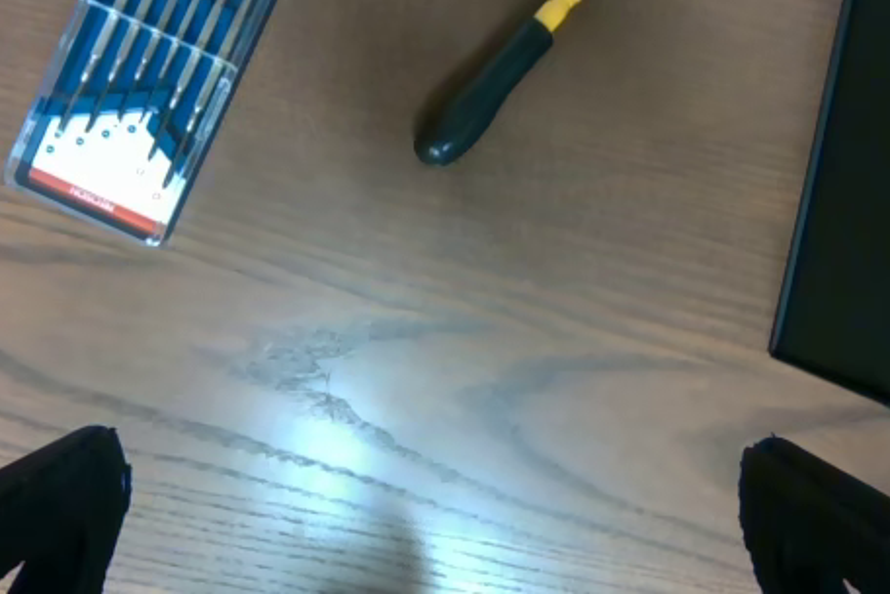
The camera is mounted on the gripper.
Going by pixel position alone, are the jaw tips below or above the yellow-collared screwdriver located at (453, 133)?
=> below
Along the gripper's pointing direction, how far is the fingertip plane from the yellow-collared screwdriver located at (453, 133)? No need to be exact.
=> 19 cm
